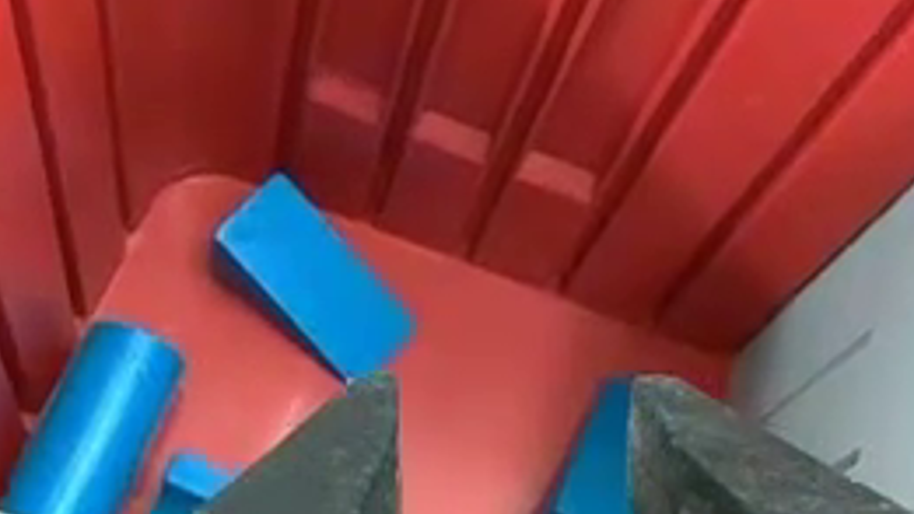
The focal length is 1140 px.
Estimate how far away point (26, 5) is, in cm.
21.9
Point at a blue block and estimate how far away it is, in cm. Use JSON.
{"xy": [288, 263], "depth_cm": 34.8}
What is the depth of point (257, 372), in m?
0.347
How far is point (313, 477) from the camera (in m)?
0.081
